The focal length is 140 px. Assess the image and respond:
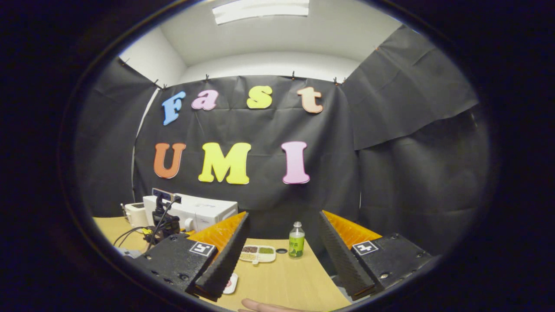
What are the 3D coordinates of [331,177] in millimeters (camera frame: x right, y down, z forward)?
(320, 127, 784)

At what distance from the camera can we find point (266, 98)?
92.9cm

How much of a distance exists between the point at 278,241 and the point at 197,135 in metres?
0.907

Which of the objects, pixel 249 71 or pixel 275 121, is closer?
pixel 275 121

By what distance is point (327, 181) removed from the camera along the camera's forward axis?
78.5cm

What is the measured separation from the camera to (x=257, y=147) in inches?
33.38

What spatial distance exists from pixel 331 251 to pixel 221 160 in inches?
32.77

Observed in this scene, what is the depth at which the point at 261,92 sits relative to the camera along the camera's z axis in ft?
3.087

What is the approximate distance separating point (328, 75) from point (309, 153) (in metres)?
1.381

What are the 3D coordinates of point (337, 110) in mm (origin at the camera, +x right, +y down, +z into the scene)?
(435, -399, 894)

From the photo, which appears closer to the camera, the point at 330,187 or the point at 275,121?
the point at 330,187

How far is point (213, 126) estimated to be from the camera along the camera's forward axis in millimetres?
861

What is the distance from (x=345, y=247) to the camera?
0.069 m

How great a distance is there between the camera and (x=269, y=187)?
2.541 ft

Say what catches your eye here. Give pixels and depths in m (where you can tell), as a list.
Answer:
- green bottle [296,241]: 0.428 m
- small white plate [230,284]

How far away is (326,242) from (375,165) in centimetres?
72.3

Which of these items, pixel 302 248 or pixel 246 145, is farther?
pixel 246 145

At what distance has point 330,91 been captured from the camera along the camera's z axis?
952mm
